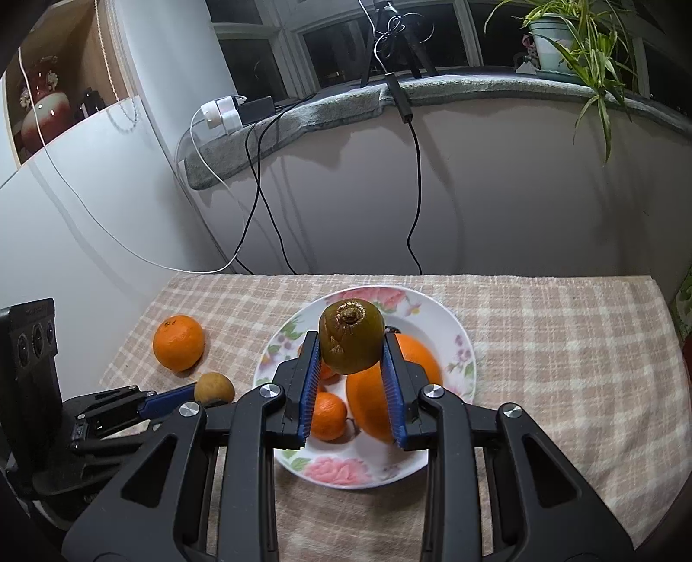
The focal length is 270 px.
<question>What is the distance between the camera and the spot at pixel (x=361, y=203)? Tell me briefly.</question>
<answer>Depth: 0.422 m.</answer>
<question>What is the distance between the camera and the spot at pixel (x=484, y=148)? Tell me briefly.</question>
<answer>Depth: 0.297 m.</answer>
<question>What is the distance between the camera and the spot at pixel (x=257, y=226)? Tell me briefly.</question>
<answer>Depth: 0.527 m.</answer>
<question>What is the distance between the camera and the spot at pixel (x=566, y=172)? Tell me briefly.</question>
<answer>Depth: 0.267 m.</answer>
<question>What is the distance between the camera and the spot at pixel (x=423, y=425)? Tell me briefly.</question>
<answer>Depth: 0.068 m.</answer>
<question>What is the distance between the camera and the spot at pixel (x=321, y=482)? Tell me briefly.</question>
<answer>Depth: 0.131 m.</answer>
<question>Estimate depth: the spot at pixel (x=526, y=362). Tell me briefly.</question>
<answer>0.180 m or so.</answer>
